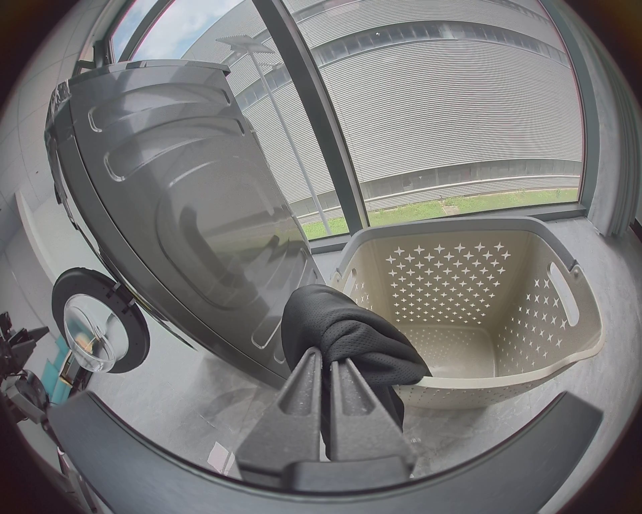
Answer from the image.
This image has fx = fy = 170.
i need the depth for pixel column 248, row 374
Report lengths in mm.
276 millimetres

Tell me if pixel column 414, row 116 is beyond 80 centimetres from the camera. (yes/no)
no

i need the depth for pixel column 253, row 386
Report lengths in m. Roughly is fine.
0.48 metres

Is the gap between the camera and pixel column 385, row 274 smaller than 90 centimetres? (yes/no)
yes

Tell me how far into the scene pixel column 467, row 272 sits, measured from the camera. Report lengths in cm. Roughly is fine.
29 centimetres

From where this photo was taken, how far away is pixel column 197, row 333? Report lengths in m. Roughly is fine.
0.21 metres

